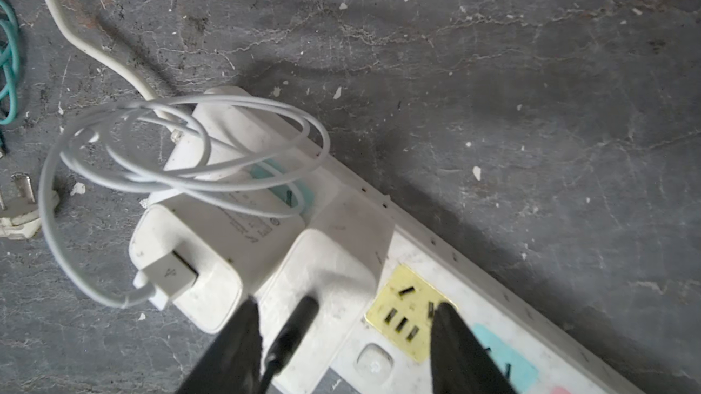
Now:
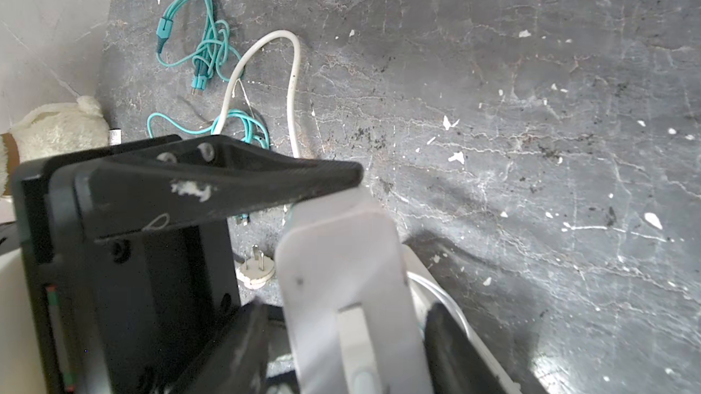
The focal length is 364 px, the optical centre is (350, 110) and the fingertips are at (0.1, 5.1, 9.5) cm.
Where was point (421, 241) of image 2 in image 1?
[254, 78]
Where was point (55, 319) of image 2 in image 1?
out of view
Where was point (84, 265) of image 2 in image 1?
out of view
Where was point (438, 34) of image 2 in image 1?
out of view
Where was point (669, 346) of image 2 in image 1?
[516, 81]
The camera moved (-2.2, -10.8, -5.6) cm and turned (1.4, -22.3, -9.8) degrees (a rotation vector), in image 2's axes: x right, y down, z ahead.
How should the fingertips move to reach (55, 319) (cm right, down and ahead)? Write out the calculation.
Same point in image 1: out of view, so can't triangulate
Depth ≈ 10.1 cm
Right of the camera ≈ -8.2 cm
Down from the camera ≈ 5.4 cm
From the fingertips = (right, down, depth) - fingertips = (-8.2, 5.4, 10.1) - (0.1, 5.1, 9.5) = (-8.3, 0.3, 0.6) cm
Would closing now pinch that exact spot? no
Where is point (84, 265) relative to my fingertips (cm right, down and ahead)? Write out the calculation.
Same point in image 1: out of view, so can't triangulate
Depth ≈ 9.8 cm
Right of the camera ≈ -7.2 cm
Down from the camera ≈ 3.9 cm
From the fingertips = (right, down, depth) - fingertips = (-7.2, 3.9, 9.8) - (0.1, 5.1, 9.5) = (-7.3, -1.2, 0.3) cm
Would closing now pinch that exact spot? no
